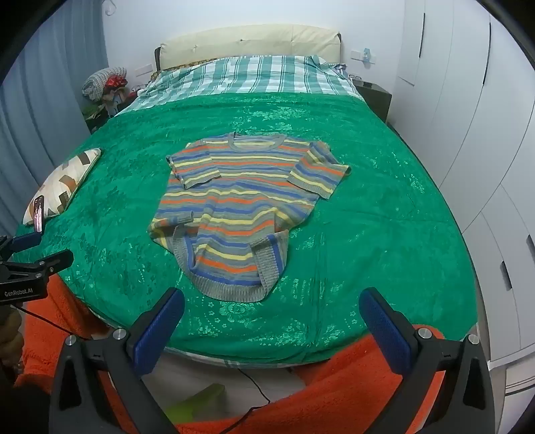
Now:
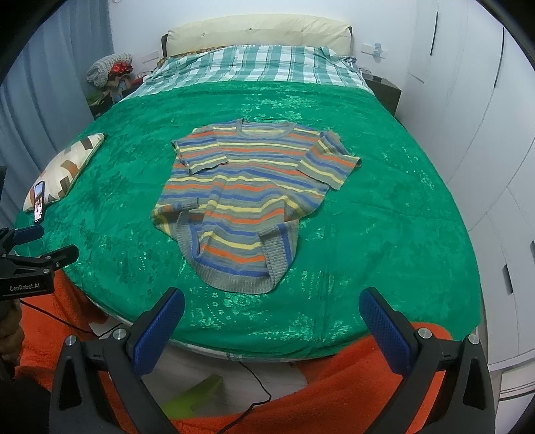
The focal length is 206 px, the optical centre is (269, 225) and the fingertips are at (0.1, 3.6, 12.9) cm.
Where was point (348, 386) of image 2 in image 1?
[344, 388]
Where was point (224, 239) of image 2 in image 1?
[218, 251]
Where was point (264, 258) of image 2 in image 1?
[256, 267]
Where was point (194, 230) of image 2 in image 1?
[190, 243]
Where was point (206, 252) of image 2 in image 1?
[201, 264]
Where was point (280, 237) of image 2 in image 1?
[271, 247]
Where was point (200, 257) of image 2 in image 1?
[195, 269]
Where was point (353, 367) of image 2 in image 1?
[348, 370]
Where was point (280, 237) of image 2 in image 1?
[270, 247]
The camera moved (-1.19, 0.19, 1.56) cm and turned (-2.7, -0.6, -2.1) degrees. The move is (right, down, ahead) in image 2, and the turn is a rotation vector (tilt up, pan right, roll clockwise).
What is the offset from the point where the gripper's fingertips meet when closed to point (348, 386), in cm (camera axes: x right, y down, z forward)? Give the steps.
Match in image 1: (344, 388)
Lens distortion: too large to triangulate
Estimated depth ≈ 19.0 cm
Right of the camera ≈ 10.2 cm
Down from the camera ≈ 21.0 cm
Offset = (right, down, depth) − fingertips = (10.2, 21.0, 19.0) − (0.1, 3.6, 12.9) = (10.1, 17.4, 6.1) cm
Would closing now pinch that exact spot? no
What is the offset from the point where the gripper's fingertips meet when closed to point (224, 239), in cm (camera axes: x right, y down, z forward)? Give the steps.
Match in image 1: (218, 251)
Lens distortion: small
Without the rotation = (218, 251) rotated by (2.7, 0.6, 2.1) degrees = (220, 239)
Shift in x = 220 − 224 = -4 px, too small to triangulate
Estimated depth ≈ 33.3 cm
Right of the camera ≈ -7.5 cm
Down from the camera ≈ 2.3 cm
Offset = (right, down, depth) − fingertips = (-7.5, 2.3, 33.3) − (0.1, 3.6, 12.9) = (-7.6, -1.3, 20.4) cm
Would closing now pinch that exact spot? no
